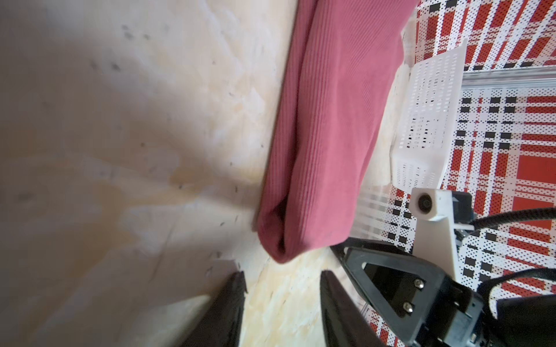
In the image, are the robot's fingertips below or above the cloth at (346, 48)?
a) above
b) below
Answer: b
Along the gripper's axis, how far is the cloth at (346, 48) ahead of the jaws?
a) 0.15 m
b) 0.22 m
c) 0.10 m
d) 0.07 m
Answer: d
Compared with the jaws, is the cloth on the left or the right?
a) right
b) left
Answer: a
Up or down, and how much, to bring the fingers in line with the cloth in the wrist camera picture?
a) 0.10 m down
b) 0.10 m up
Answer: b
